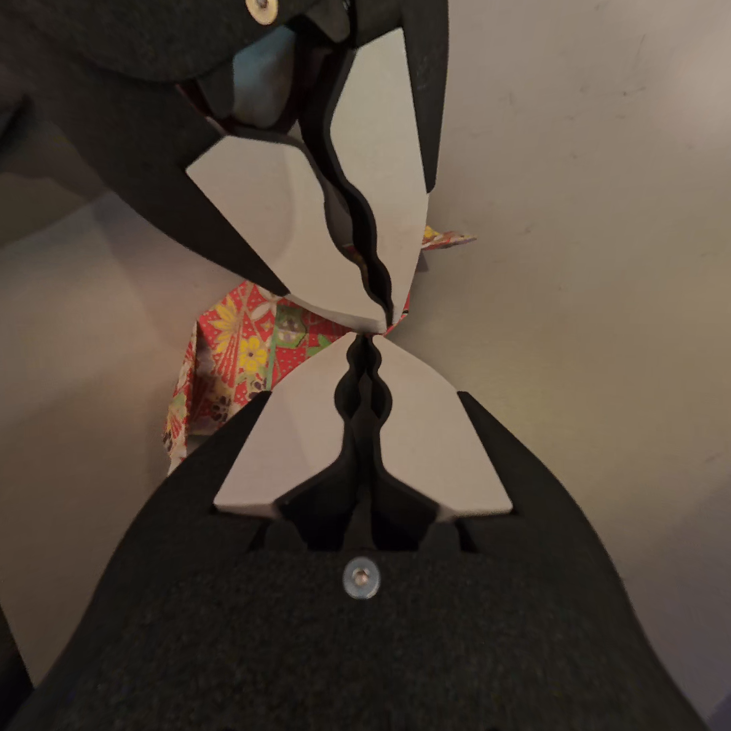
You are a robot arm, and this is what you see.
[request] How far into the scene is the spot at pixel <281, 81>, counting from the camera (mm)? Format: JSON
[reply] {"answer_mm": 86}
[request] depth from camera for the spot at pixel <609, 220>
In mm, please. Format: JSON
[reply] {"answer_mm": 157}
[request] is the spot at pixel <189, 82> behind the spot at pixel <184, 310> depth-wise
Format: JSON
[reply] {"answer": false}
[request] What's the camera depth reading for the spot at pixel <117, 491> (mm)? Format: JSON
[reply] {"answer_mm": 134}
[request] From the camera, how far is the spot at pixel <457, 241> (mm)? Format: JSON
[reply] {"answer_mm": 135}
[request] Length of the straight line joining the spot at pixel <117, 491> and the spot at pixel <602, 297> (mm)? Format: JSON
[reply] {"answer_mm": 243}
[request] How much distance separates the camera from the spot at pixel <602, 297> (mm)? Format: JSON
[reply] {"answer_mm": 151}
